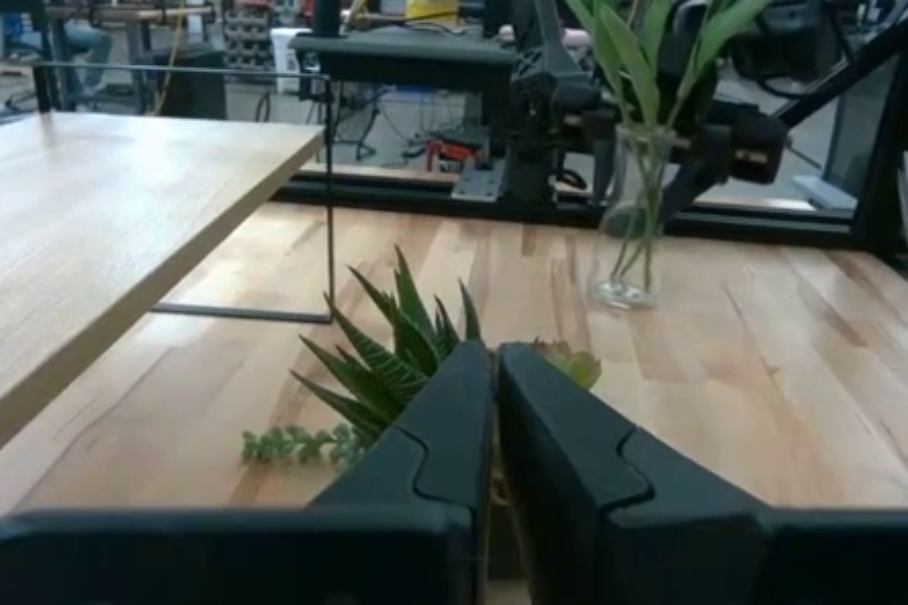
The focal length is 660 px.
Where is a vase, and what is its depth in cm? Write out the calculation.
Pixel: (622, 287)
Edges: (603, 214), (660, 221)
Span in the image = √((660 − 603)² + (221 − 214)²) = 57 px
Physical span ≈ 4.7 cm
Depth = focal length × physical span / span in the image = 660 × 4.7 / 57 = 54.4 cm
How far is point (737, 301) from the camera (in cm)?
59.1
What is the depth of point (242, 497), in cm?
32.8
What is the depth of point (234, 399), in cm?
40.0
